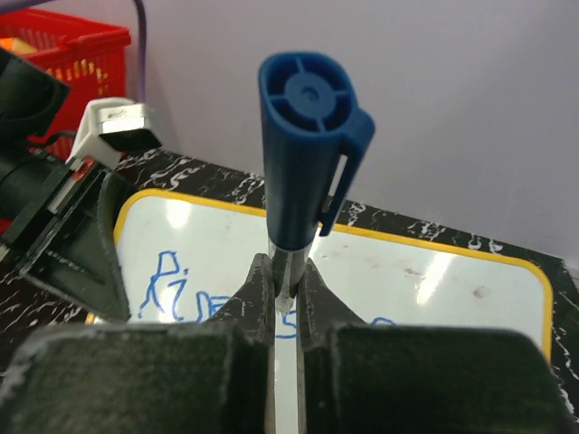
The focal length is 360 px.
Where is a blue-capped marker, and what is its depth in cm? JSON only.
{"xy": [314, 122], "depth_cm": 4.7}
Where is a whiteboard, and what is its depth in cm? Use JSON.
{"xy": [187, 248], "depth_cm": 28.4}
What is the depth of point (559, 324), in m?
0.506
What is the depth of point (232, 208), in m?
0.289
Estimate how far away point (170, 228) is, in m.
0.288
